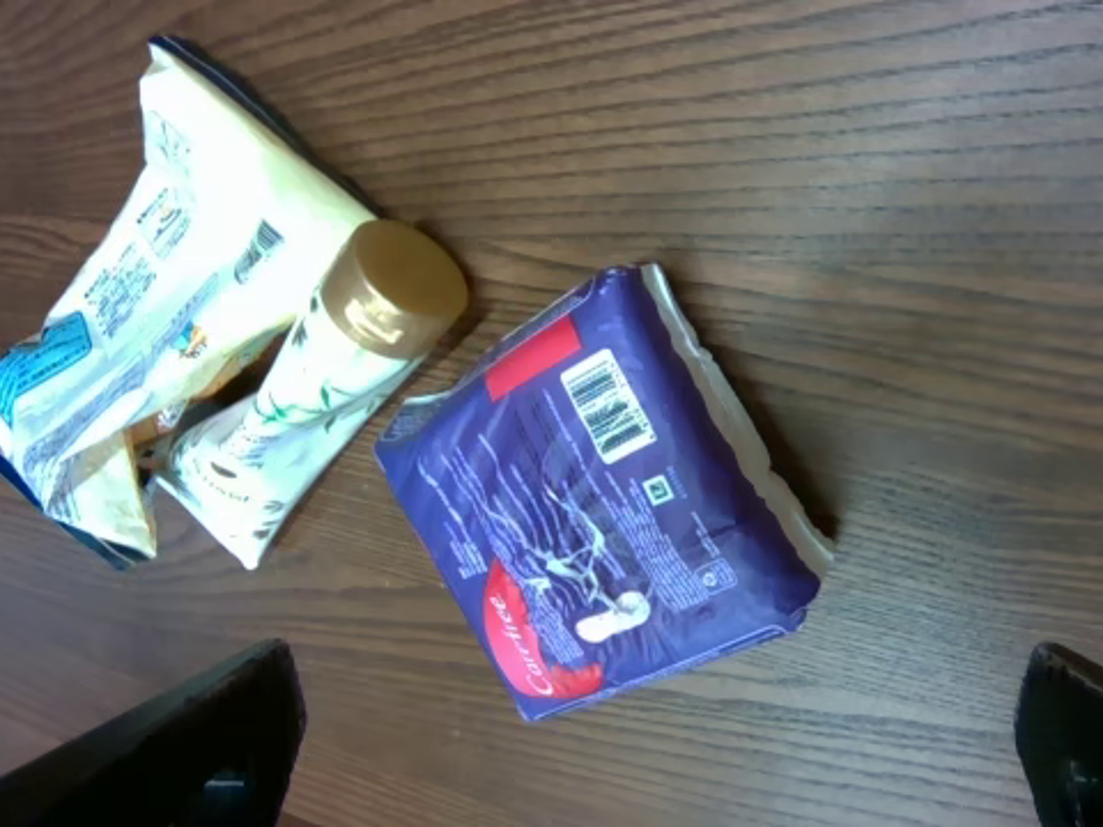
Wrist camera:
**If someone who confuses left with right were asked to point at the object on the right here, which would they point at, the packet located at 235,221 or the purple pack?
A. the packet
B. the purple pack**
A.

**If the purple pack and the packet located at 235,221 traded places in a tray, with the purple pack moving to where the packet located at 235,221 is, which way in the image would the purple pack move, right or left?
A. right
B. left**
B.

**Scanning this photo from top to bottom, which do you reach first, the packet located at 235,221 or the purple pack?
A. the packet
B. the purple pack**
A.

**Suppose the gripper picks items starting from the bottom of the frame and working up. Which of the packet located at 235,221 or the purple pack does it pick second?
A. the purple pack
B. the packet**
B.

